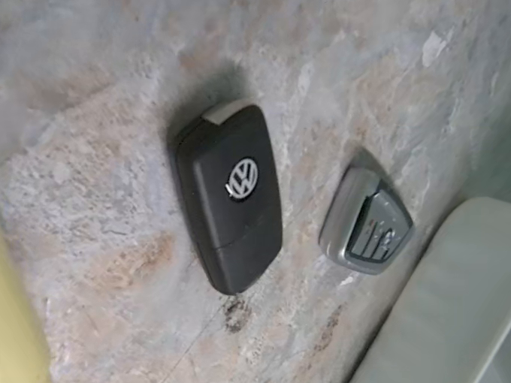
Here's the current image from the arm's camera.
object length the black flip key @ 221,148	62 millimetres.
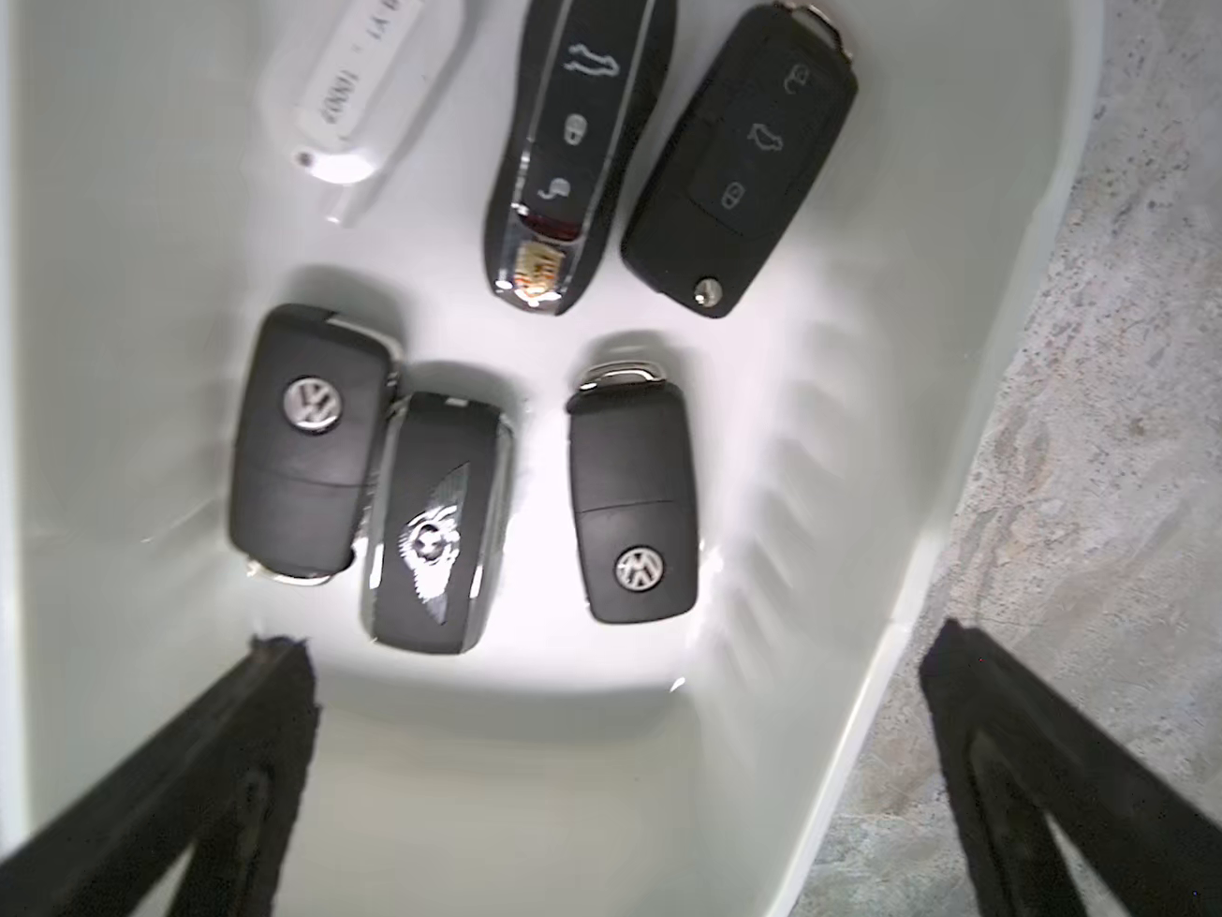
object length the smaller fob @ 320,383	64 millimetres.
